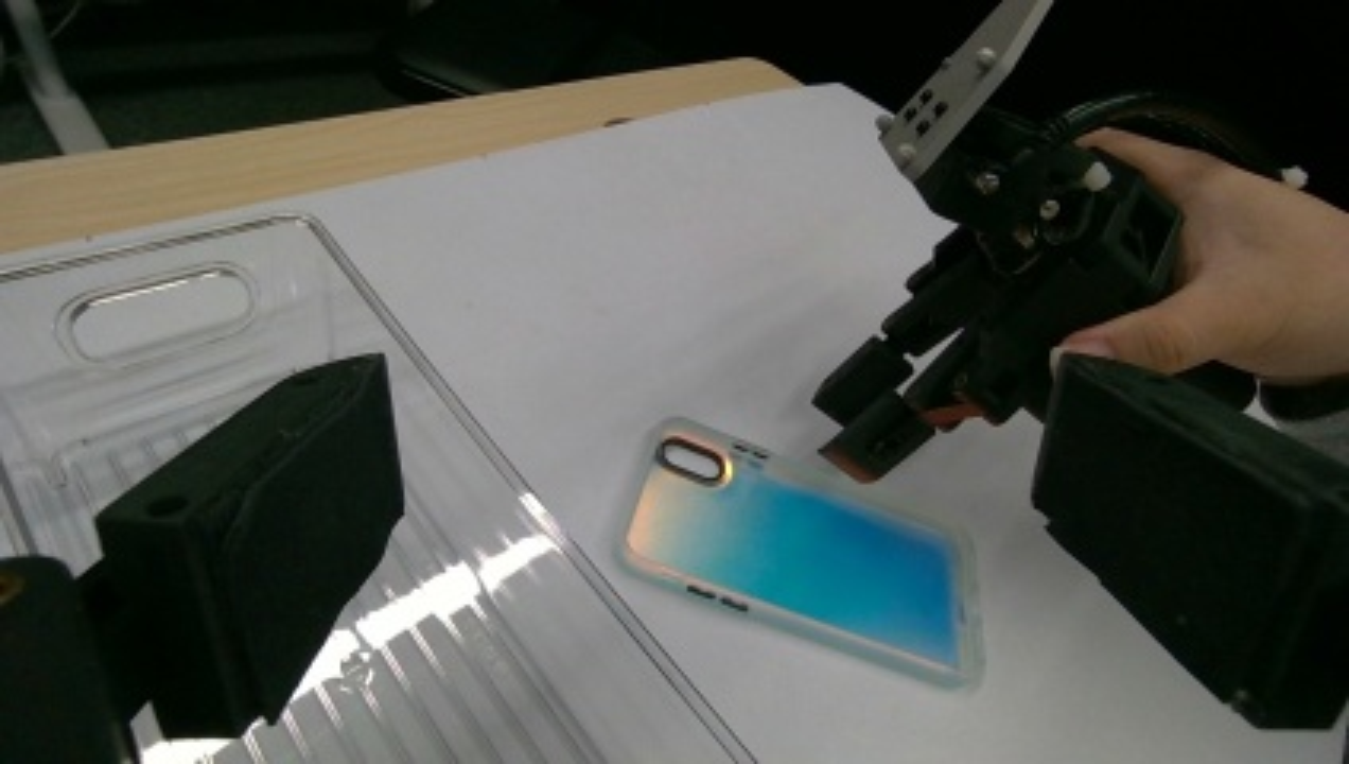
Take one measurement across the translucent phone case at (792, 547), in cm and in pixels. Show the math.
Physical size ≈ 14.6 cm
Edges: (640, 489), (976, 617)
Size in the image = sqrt((976 - 640)^2 + (617 - 489)^2) = 360 px
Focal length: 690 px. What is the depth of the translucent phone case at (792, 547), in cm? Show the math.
Distance from the camera = focal length * physical size / size in the image = 690 * 14.6 / 360 = 28.0 cm
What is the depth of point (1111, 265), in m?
0.203
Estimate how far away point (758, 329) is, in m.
0.369
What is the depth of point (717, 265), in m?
0.400
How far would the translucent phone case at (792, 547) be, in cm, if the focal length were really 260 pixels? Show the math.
Distance from the camera = focal length * physical size / size in the image = 260 * 14.6 / 360 = 10.5 cm
